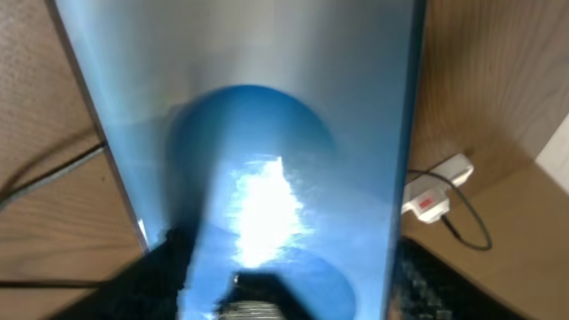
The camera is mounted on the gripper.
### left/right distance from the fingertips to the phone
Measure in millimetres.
Left 10 millimeters.

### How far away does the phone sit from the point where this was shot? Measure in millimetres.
Approx. 76 millimeters.

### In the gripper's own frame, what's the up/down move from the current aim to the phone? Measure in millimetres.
Up 56 millimeters.

